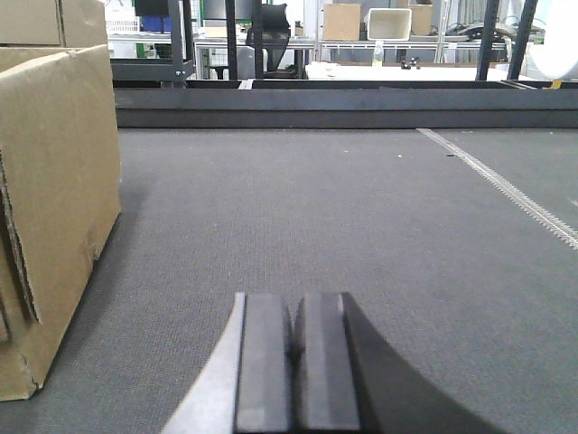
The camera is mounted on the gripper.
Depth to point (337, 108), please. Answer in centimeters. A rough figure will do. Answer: Roughly 93 centimeters.
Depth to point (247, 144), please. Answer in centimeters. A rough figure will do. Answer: Roughly 81 centimeters.
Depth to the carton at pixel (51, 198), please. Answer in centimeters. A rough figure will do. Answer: Roughly 30 centimeters.
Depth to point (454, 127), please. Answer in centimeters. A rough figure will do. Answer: Roughly 97 centimeters.
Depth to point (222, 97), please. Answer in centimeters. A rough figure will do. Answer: Roughly 91 centimeters.
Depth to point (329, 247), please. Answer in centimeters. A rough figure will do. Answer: Roughly 47 centimeters.
